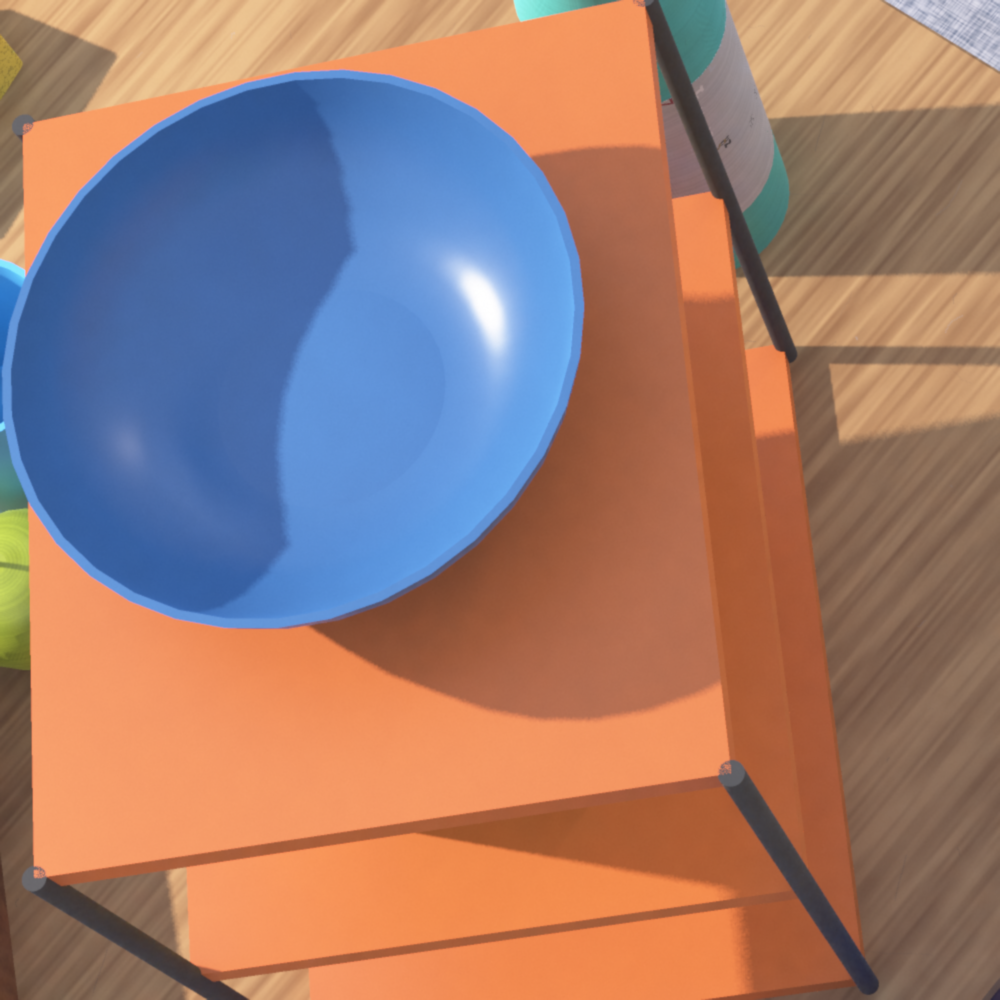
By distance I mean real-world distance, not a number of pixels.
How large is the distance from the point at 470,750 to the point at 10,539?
1.298ft

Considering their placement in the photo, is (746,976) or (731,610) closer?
(731,610)

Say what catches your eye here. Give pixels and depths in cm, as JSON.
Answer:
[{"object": "bowl", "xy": [293, 350], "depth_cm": 95.6}]

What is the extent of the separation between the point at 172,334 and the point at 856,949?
1.129 feet

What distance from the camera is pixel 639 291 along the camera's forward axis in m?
0.936

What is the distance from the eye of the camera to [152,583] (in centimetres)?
90.5

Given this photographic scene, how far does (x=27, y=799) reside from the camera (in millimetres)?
1255

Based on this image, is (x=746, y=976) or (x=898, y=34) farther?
(x=898, y=34)

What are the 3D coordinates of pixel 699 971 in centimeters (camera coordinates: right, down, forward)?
(7.8, 18.3, 114.0)

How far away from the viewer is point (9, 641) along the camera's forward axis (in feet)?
4.032

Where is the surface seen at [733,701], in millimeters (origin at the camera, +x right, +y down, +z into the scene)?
(82, 71, 1028)

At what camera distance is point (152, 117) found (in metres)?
1.008

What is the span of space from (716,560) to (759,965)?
182mm

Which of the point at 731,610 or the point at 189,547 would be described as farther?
the point at 731,610

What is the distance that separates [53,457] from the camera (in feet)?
3.044

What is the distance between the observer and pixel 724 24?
1131 millimetres

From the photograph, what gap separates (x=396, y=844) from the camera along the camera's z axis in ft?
3.412

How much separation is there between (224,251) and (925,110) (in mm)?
415
